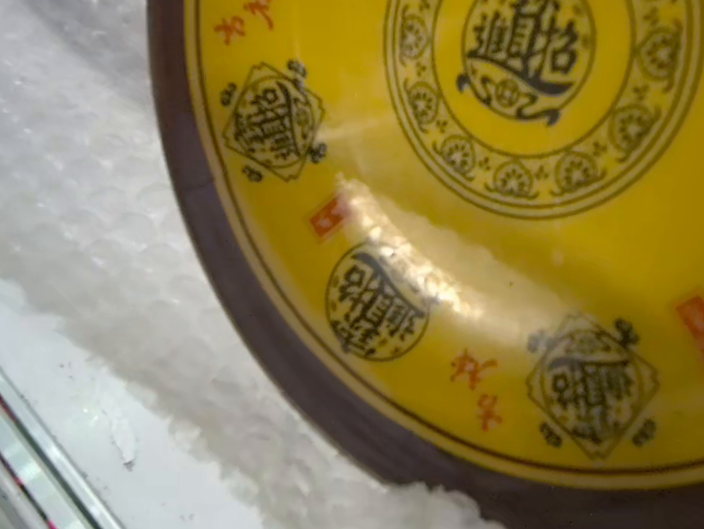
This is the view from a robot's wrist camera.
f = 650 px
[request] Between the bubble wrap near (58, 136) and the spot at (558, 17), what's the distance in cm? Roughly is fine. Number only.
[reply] 16
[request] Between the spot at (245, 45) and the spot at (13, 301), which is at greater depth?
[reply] spot at (13, 301)
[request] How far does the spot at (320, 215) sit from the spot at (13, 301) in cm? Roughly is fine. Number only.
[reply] 17
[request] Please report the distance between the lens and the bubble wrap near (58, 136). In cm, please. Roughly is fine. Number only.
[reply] 21
